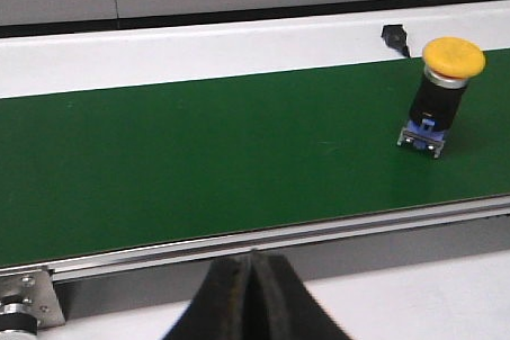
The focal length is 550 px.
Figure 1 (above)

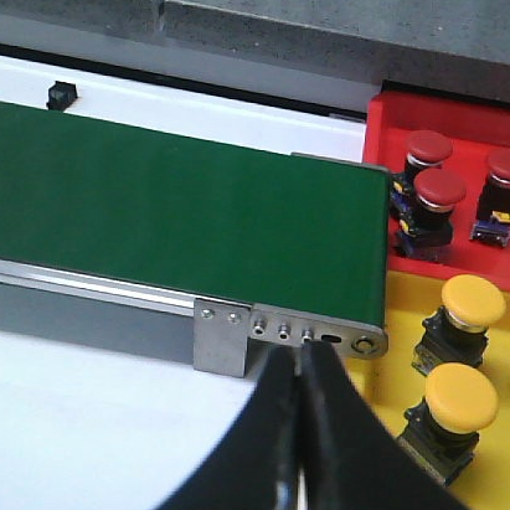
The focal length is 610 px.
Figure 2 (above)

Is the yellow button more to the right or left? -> right
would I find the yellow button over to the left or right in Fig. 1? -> right
